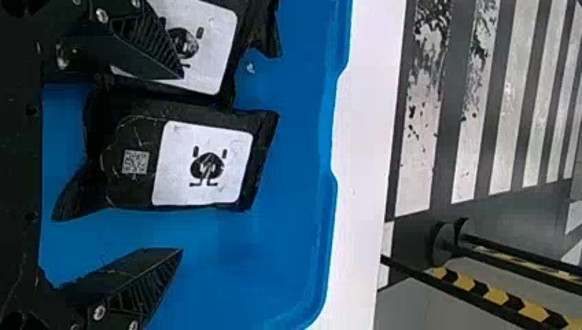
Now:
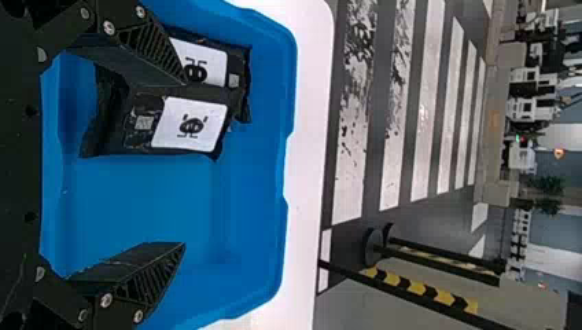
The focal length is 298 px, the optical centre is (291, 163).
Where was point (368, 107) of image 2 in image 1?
[441, 84]
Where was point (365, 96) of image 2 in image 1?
[438, 72]
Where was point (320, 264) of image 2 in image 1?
[381, 259]
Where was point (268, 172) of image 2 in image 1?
[307, 131]
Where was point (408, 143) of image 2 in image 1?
[489, 127]
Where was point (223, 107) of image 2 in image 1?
[229, 17]
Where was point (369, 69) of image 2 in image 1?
[445, 39]
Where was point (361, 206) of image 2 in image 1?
[430, 198]
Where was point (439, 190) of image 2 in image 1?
[526, 183]
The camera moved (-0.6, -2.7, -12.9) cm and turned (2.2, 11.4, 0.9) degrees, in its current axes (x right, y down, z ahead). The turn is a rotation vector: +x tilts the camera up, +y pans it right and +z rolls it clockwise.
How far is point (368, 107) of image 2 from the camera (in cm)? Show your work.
Same point in image 1: (441, 84)
Lens distortion: small
Corrected for the turn = (441, 84) rotated by (-2.2, -11.4, -0.9) degrees = (371, 100)
Parallax in y = 100 − 107 = -7 px, too small to triangulate
Estimated depth ≈ 221.7 cm
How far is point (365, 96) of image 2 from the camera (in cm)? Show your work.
Same point in image 1: (438, 72)
Lens distortion: small
Corrected for the turn = (438, 72) rotated by (-2.2, -11.4, -0.9) degrees = (368, 89)
Parallax in y = 89 − 96 = -7 px, too small to triangulate
Estimated depth ≈ 217.6 cm
